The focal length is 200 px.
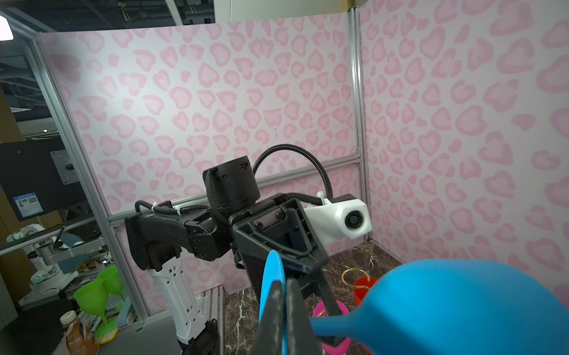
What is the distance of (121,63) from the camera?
63.4 centimetres

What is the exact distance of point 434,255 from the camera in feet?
2.273

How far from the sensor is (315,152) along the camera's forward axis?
88.2 cm

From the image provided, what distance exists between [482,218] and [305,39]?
807mm

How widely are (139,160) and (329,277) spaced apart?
2.689 feet

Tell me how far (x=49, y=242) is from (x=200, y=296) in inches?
22.18

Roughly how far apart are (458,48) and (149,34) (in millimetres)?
905

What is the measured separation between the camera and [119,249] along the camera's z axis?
696 millimetres

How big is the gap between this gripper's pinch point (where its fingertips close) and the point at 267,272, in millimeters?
21

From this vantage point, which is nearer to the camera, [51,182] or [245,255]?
[245,255]

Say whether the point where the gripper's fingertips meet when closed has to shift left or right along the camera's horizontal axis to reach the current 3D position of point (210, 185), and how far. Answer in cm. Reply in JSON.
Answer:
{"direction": "left", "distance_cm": 9.7}

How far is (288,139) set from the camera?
84.0 centimetres

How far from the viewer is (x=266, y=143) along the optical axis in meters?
0.817

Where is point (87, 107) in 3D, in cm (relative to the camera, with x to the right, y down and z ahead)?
(-61.5, -21.1, 62.7)

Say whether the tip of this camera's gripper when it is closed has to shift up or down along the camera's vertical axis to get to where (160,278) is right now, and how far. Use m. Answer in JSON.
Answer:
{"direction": "down", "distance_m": 0.161}

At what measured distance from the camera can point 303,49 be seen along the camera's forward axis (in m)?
0.793

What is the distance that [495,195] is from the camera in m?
0.502

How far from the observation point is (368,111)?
856 millimetres

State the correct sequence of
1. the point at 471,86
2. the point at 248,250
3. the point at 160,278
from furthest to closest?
the point at 471,86 → the point at 160,278 → the point at 248,250

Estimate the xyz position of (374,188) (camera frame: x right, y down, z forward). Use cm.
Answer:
(42.4, 4.5, 92.3)

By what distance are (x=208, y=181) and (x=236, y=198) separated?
4.9 cm

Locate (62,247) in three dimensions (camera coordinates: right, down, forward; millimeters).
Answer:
(-817, 240, 737)

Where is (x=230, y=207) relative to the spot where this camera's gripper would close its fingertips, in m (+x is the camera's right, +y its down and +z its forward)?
(-0.067, -0.014, 0.165)

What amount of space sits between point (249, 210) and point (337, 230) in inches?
4.00

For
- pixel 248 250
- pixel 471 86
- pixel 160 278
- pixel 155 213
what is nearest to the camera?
pixel 248 250

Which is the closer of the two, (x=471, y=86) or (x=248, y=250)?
(x=248, y=250)

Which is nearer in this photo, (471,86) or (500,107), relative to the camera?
(500,107)
